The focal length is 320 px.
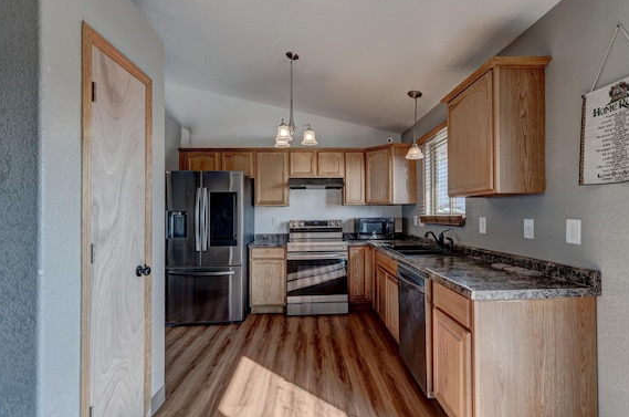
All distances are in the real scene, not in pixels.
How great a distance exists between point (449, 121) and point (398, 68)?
69cm

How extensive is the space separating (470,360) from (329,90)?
9.45 feet

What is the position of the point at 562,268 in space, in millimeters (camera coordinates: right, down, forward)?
(1311, 315, 1619)

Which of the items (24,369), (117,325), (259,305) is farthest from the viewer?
(259,305)

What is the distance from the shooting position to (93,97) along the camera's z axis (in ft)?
4.79

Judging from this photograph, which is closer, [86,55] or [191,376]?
[86,55]

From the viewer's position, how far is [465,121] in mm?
2064

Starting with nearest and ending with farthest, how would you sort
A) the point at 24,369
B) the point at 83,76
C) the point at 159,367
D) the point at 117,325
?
the point at 24,369 → the point at 83,76 → the point at 117,325 → the point at 159,367

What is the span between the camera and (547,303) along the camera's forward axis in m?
1.44

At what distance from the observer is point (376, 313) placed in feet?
12.5

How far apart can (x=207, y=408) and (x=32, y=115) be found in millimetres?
1874

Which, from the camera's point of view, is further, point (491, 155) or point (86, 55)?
point (491, 155)

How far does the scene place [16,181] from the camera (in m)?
1.16

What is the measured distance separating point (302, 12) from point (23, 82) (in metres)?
1.61

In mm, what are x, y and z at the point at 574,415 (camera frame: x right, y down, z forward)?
(1215, 965, 1425)

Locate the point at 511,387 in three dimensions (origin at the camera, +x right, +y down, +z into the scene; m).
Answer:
(0.92, 0.83, 1.43)

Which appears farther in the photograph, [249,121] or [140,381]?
[249,121]

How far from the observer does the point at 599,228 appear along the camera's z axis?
143 centimetres

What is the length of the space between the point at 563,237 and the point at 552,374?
693 millimetres

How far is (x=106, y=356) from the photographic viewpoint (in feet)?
5.12

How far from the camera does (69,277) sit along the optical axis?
129 centimetres

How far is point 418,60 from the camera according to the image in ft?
8.01

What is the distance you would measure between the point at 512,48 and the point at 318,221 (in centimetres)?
301
